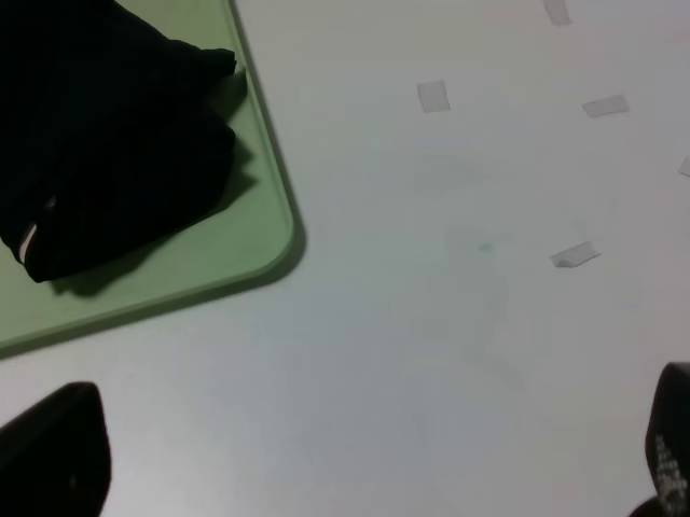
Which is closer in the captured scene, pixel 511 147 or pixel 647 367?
pixel 647 367

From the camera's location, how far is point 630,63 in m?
0.484

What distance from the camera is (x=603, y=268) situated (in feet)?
1.303

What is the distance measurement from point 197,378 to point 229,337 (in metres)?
0.030

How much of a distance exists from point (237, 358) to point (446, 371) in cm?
12.1

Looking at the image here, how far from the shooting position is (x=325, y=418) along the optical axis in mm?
360

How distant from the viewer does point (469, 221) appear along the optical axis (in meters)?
0.422

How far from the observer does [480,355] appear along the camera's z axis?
37.3 centimetres

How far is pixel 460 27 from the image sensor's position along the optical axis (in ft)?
1.698

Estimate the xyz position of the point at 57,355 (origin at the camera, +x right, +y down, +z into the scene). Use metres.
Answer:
(-0.169, 0.060, 0.392)

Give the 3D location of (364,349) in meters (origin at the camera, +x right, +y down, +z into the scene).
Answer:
(0.012, 0.055, 0.380)

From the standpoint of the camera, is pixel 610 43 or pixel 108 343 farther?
pixel 610 43

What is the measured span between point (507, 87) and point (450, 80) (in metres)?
0.042

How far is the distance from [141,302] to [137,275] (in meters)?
0.027

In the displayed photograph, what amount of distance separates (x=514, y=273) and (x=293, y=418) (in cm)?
15.8

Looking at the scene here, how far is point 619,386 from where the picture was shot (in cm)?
35.9

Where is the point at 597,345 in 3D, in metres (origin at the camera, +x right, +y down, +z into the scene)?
(0.143, 0.051, 0.372)

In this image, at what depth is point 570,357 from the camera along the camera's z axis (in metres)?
0.369

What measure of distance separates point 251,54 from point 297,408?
11.48 inches

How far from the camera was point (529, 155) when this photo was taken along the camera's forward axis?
447 millimetres

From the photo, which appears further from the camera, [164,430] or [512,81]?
[512,81]
